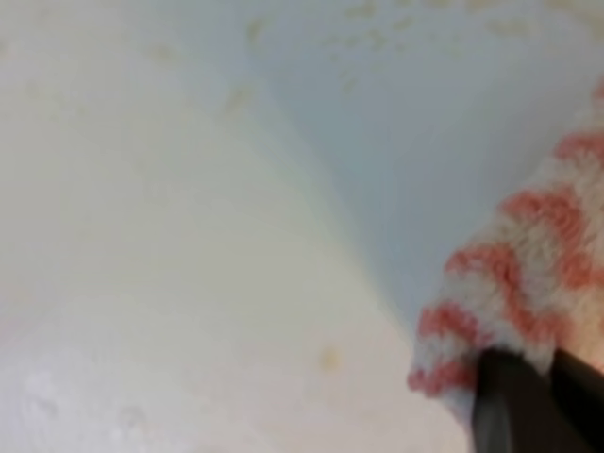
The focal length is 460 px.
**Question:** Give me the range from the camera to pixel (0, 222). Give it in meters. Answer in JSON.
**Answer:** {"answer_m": 0.168}

